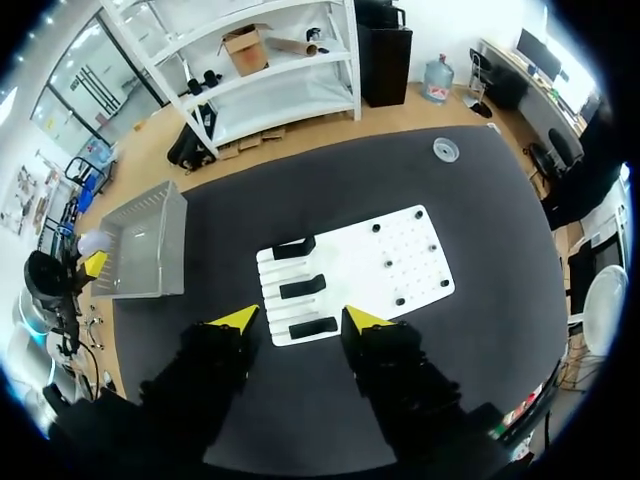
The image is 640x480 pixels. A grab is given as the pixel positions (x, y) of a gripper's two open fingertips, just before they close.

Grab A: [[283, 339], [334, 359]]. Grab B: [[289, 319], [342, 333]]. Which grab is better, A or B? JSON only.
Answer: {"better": "B", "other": "slips"}

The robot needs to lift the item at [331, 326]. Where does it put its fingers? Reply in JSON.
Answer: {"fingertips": [[311, 313], [318, 341]]}

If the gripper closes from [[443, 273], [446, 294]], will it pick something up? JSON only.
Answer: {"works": true}

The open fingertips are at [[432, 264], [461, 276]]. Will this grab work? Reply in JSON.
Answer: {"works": false, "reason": "misses"}

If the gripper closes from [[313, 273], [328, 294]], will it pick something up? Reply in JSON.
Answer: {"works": true}

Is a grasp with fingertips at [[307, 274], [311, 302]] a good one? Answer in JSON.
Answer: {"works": true}

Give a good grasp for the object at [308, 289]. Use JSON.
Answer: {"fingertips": [[302, 276], [308, 302]]}

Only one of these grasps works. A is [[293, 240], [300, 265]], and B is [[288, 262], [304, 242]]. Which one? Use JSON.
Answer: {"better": "A", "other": "finger_hits_object"}

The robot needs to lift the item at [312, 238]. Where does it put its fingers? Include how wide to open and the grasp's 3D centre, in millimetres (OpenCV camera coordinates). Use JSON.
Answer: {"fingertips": [[294, 240], [299, 264]], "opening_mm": 41, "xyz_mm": [-18, 29, 329]}

